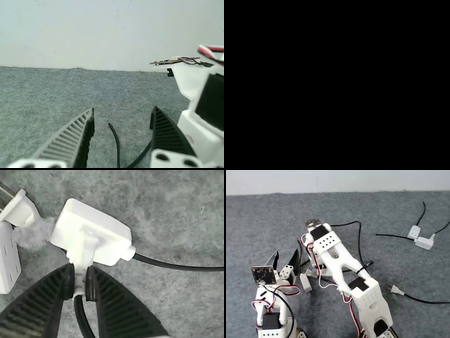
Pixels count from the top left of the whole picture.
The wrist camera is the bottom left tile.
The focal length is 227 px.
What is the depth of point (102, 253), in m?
0.139
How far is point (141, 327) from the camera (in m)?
0.085
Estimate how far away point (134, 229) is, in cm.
16.4
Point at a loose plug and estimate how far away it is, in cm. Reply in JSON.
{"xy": [16, 207], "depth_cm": 14.6}
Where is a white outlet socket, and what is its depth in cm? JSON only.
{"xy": [91, 232], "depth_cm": 12.9}
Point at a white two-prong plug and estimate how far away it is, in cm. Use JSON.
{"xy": [79, 257], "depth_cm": 13.1}
